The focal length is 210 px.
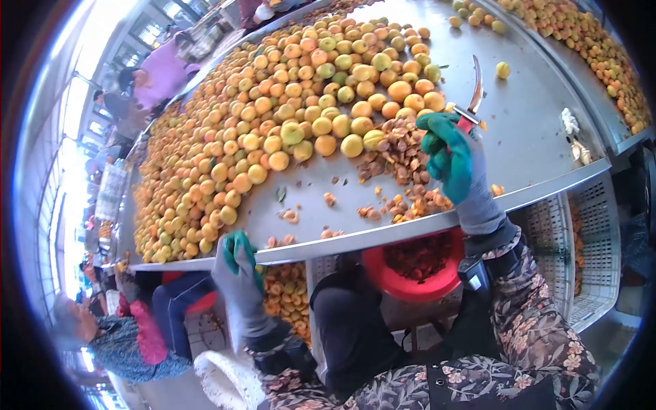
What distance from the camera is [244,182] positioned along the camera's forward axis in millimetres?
467

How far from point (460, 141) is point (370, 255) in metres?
0.390

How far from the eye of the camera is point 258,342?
0.762 ft

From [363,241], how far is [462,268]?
0.159 metres

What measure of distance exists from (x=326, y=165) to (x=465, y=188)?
0.295 meters

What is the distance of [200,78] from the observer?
0.887 m

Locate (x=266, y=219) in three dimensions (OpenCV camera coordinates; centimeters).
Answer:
(-17.3, 3.9, 46.0)

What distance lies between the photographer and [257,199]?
482 mm

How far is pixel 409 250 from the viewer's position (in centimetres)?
63.5

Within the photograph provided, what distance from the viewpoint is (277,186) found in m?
0.470

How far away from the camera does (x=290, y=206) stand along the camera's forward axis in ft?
1.474

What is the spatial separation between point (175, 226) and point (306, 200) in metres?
0.458

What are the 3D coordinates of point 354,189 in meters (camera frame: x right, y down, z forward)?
(0.023, -0.024, 0.411)

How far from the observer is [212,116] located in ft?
1.806

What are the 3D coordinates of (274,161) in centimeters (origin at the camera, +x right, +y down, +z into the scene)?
(-15.1, -9.1, 44.6)

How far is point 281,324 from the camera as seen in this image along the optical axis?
284mm
